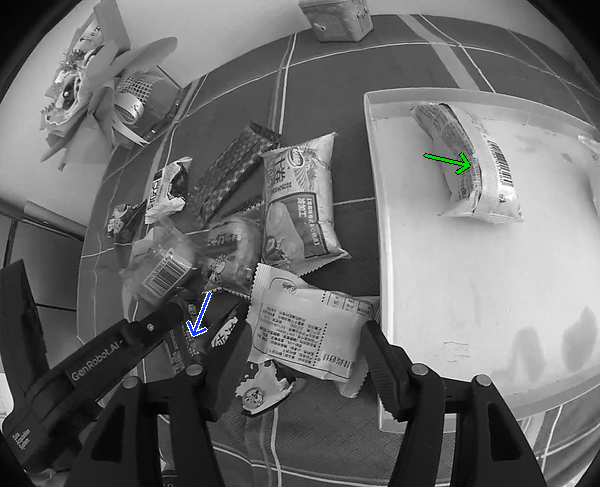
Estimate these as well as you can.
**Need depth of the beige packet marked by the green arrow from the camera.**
About 9.6 cm.

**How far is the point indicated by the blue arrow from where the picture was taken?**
I'd estimate 16.9 cm.

